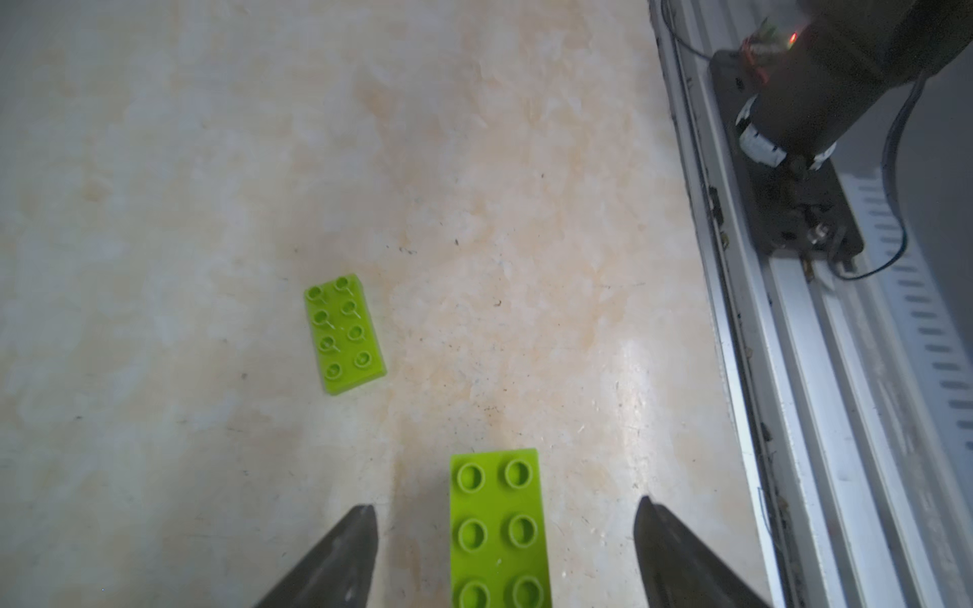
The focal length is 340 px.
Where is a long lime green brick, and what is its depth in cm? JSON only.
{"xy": [498, 541], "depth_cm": 10.4}
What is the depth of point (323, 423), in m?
0.180
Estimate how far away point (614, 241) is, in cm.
23.4
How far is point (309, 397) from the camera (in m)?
0.185
